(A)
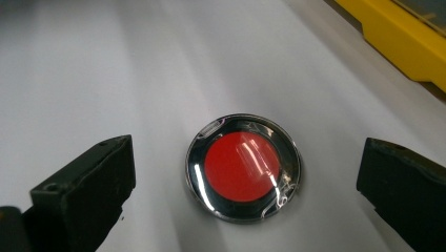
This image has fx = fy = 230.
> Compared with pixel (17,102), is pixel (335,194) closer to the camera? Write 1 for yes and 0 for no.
1
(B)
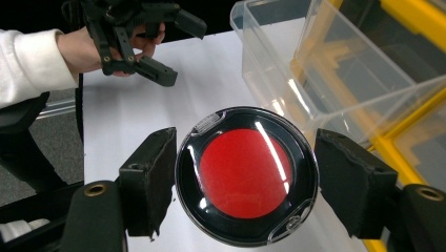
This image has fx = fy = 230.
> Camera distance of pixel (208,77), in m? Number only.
0.399
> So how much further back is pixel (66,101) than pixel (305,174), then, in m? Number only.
1.071
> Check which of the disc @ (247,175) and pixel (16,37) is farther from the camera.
pixel (16,37)
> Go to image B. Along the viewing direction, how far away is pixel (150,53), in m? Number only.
0.329
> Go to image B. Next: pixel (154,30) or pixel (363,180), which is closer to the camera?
pixel (363,180)
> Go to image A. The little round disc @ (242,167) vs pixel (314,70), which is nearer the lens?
little round disc @ (242,167)
